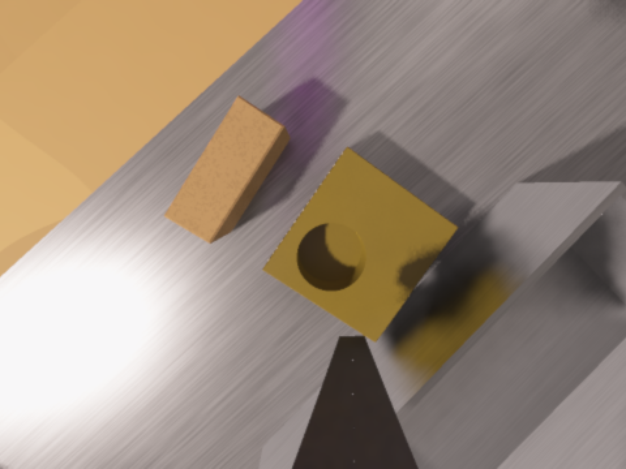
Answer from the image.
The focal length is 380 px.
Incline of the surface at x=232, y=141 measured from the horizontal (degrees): 0
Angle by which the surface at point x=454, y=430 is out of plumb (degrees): 90
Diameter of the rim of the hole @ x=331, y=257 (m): 0.030
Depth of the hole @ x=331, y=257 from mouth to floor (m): 0.018
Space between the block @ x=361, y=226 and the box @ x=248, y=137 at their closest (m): 0.022
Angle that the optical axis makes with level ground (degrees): 83
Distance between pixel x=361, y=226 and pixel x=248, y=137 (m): 0.059
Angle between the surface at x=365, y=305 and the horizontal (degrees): 0
